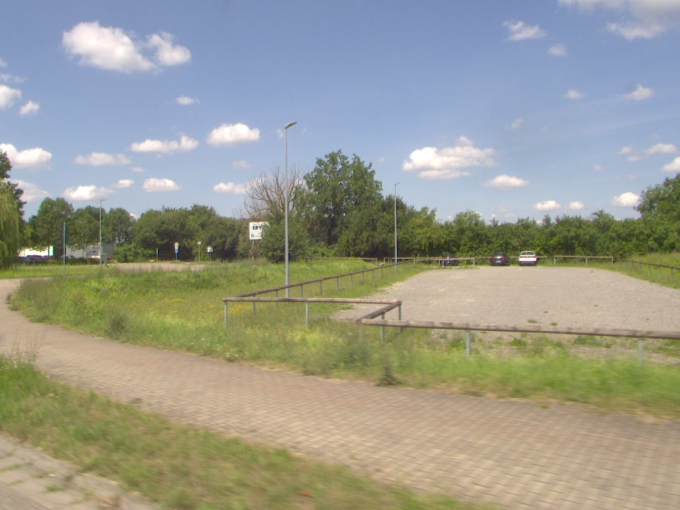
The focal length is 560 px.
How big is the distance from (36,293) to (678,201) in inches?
2794

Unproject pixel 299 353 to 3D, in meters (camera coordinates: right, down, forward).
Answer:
(-0.57, 1.30, 7.64)

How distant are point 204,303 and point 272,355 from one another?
1760 centimetres

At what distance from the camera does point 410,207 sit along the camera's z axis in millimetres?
76453

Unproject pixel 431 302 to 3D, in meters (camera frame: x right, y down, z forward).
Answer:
(4.15, 2.07, 26.30)

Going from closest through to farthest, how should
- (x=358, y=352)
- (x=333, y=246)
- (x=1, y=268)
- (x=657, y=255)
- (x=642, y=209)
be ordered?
(x=358, y=352)
(x=1, y=268)
(x=657, y=255)
(x=642, y=209)
(x=333, y=246)

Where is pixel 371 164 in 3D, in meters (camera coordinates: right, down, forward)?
(4.18, -12.25, 79.03)

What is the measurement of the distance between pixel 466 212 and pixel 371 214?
11.8m

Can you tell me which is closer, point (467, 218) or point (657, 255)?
point (657, 255)

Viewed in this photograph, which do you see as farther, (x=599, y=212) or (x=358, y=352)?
(x=599, y=212)

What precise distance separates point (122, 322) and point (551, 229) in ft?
205

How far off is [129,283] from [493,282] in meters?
23.4

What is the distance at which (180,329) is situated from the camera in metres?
11.0

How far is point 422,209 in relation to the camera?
7862cm

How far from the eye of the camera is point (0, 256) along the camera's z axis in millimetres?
45917

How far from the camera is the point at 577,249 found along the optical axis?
65925mm

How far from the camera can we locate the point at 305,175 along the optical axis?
79.8 metres

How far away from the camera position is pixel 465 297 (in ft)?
92.9

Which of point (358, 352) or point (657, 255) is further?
point (657, 255)

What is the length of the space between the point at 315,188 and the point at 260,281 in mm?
44456

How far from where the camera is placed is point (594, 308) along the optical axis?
2294 cm

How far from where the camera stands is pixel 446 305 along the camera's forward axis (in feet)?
80.9

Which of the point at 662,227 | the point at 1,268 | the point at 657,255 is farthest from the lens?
the point at 662,227
